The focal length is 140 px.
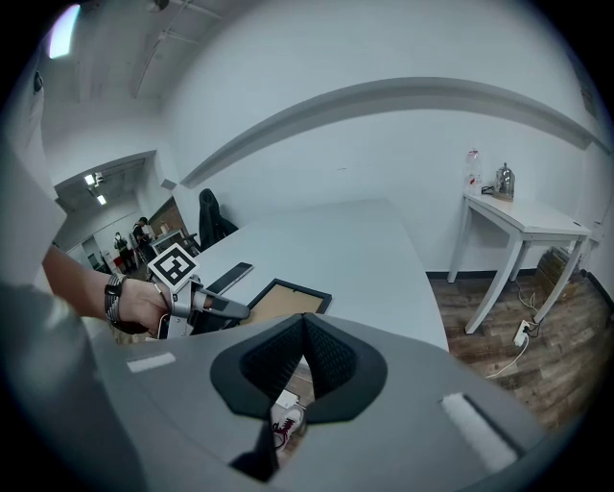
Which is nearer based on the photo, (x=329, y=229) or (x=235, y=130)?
(x=329, y=229)

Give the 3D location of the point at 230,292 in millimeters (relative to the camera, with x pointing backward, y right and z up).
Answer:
(-355, -210, -134)

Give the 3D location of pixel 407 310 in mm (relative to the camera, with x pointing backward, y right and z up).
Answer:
(-207, 170, -116)

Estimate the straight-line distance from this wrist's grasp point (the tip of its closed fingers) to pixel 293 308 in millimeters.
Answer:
182

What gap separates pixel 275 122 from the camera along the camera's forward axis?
0.933m

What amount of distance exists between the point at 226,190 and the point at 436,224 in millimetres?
2079

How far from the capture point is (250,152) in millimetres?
1175

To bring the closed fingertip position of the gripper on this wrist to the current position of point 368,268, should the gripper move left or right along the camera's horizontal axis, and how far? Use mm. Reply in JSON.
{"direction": "right", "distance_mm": 153}

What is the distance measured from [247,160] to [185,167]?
1.062m

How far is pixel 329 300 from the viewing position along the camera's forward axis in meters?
0.270

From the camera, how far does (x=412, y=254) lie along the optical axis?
332mm

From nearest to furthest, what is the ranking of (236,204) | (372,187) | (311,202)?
(372,187), (311,202), (236,204)

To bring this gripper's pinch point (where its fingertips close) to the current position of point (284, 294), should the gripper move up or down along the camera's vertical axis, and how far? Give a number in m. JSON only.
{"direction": "down", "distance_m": 0.061}

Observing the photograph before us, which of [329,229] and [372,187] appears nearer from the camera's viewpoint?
[329,229]

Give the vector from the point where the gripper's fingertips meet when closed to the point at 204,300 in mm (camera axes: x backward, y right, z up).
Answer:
(-98, -167, -43)

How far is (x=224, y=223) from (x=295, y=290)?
65.40 inches

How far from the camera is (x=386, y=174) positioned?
86.6 centimetres

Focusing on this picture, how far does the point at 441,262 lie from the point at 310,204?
1254 millimetres

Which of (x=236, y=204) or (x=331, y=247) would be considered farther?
(x=236, y=204)

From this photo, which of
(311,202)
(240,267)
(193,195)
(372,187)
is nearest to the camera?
(240,267)

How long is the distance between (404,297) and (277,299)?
25.6 cm

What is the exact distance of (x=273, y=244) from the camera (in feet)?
1.894

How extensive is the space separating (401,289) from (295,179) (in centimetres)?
113.6

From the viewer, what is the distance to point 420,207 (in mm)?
863

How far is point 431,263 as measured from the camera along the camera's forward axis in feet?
3.352

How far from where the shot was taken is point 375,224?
0.546m

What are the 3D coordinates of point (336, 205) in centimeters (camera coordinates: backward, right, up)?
(-95.4, 19.1, 25.8)
